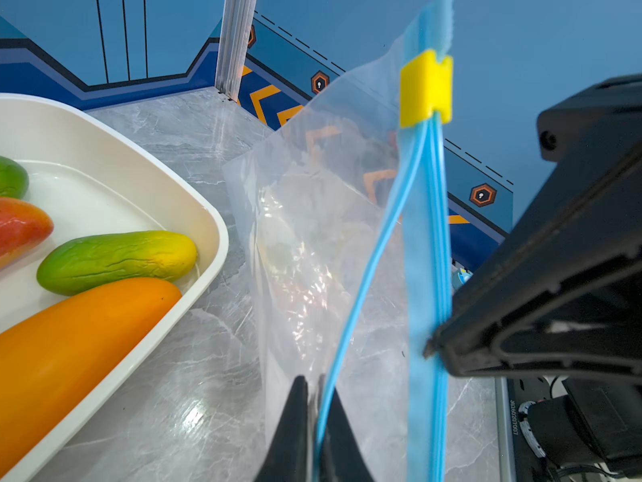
Prompt: will need to grip the yellow slider, how wide is it
I need it in centimeters. Number only.
Response: 1.3

Prompt: In this image, which is closer: the long orange mango or the yellow slider?
Response: yellow slider

